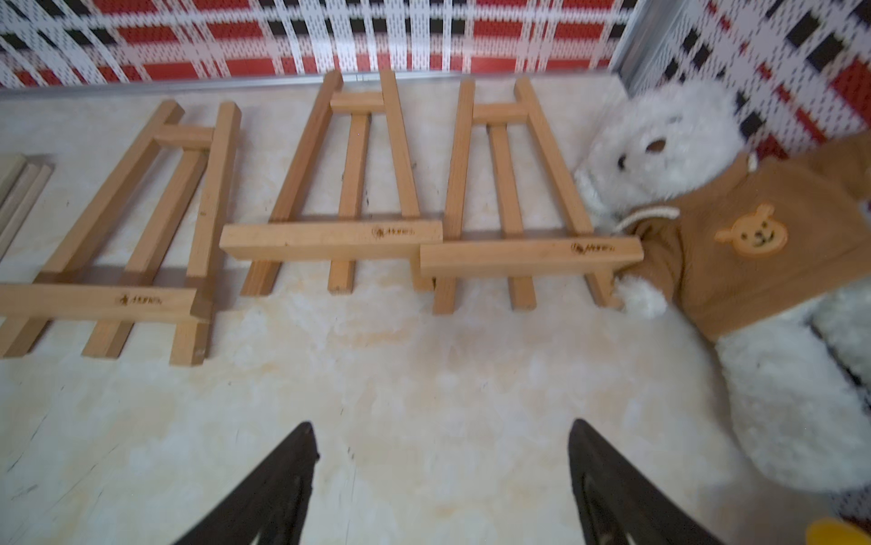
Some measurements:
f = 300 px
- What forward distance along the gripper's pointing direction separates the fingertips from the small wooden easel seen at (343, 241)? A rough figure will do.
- 18 centimeters.
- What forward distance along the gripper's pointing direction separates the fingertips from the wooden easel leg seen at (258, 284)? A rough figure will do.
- 18 centimeters.
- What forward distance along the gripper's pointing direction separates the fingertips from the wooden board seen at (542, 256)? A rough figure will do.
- 18 centimeters.
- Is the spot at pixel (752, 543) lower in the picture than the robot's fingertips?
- Yes.
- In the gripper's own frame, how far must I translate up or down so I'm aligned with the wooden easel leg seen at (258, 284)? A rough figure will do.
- 5 centimeters down.
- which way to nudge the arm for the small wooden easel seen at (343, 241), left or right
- Left.
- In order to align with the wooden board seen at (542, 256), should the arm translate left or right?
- Right.
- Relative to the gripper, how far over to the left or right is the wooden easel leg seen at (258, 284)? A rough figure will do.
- 17 centimeters left.
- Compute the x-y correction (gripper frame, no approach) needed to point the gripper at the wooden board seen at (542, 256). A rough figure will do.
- 9 centimeters right, then 2 centimeters down.
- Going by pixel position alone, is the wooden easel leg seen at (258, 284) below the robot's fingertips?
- No.
